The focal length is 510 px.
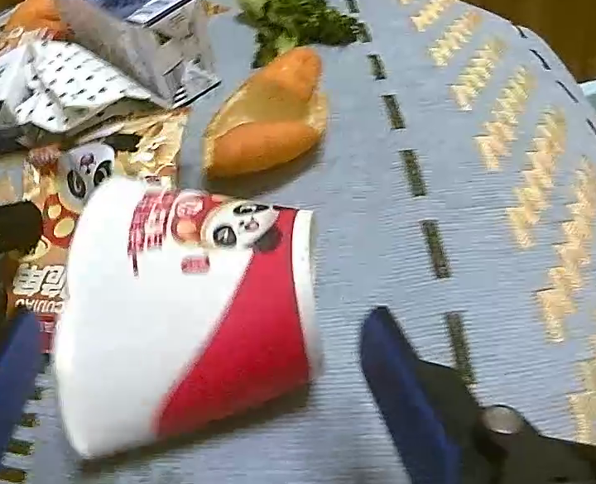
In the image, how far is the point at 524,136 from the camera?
8.74 inches

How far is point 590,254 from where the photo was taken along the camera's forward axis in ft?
0.59

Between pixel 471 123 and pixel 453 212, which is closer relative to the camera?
pixel 453 212

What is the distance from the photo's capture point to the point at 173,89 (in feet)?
0.81

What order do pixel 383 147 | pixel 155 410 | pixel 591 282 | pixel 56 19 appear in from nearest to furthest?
pixel 155 410 < pixel 591 282 < pixel 383 147 < pixel 56 19

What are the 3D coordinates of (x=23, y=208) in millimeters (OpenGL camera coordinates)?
(-109, 12, -183)

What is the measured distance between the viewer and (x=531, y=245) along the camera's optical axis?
184 mm

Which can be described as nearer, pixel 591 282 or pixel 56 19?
pixel 591 282

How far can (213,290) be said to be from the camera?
132 millimetres

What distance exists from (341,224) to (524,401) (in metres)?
0.10

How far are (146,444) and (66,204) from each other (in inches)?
4.45

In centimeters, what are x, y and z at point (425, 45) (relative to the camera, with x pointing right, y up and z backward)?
(7.7, 11.0, -27.4)

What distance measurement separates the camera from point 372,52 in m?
0.27

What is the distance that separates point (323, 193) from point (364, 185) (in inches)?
0.69

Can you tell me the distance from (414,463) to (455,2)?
325 mm

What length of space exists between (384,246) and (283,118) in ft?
0.22

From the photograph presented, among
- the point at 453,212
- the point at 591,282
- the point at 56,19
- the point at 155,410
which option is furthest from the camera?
the point at 56,19

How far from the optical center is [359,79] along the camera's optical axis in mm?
257

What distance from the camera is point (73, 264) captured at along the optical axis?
0.469 feet

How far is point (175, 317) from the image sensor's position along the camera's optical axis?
13.0 cm

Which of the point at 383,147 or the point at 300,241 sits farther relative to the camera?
the point at 383,147

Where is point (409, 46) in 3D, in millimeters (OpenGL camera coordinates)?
(67, 109, -274)

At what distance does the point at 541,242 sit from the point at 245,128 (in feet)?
0.42
